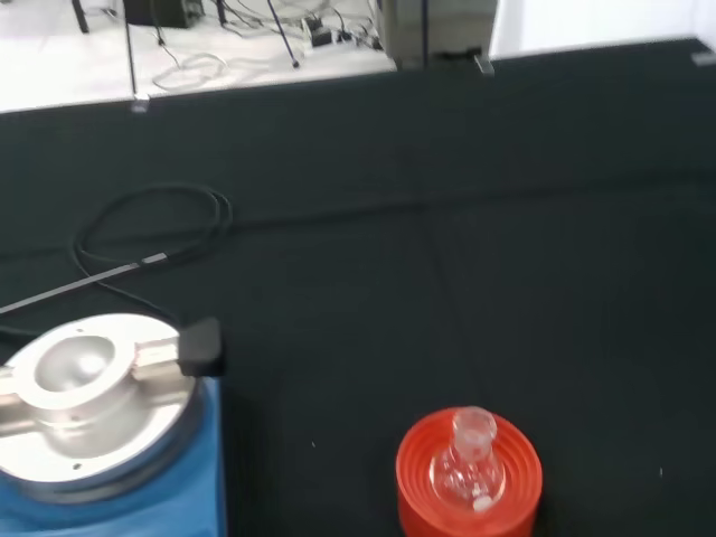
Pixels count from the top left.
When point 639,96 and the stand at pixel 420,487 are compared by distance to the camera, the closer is the stand at pixel 420,487.
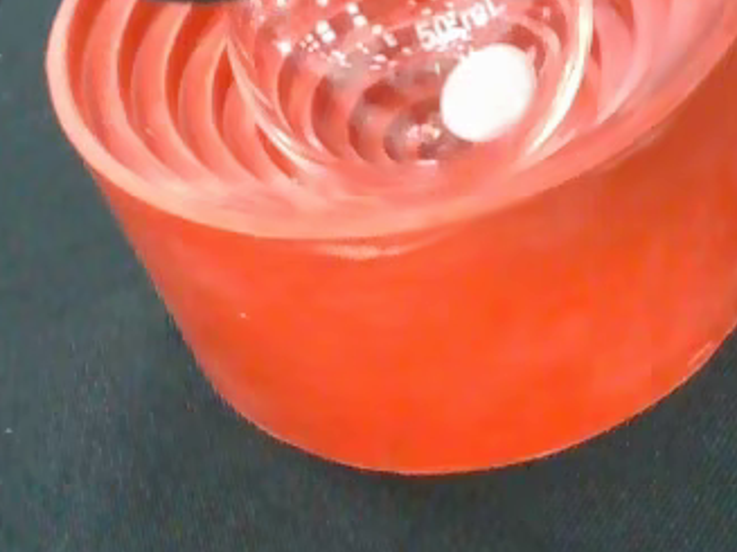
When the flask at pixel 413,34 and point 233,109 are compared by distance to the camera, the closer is the flask at pixel 413,34.
